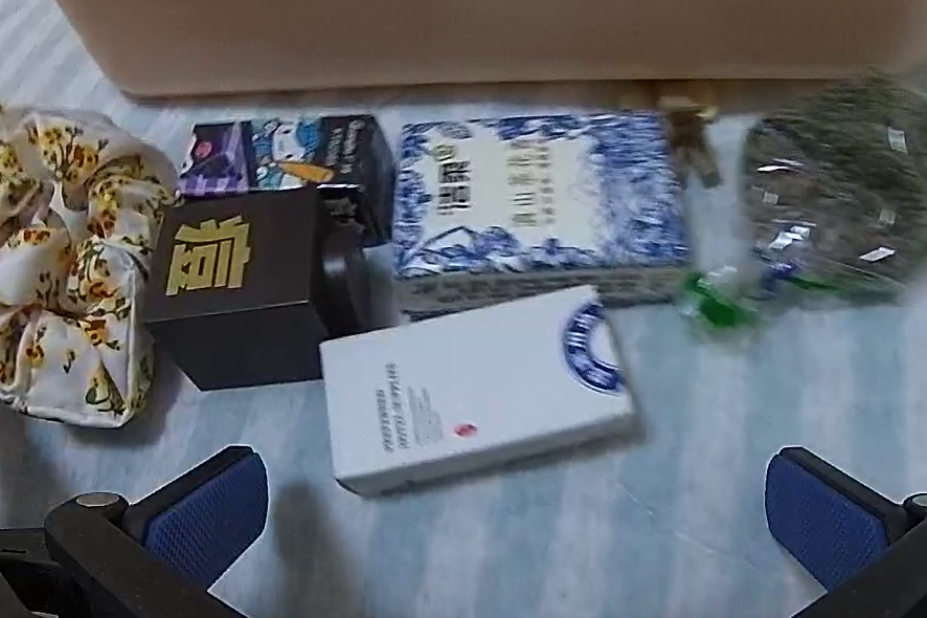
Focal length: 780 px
> What would a ruler say the blue-and-white box seen at (511, 206) is, lengthwise (inches)? Just the number.
2.5
> Find the distance between the blue-and-white box seen at (511, 206) and the camera. (Unit: inches) Just the number.
6.6
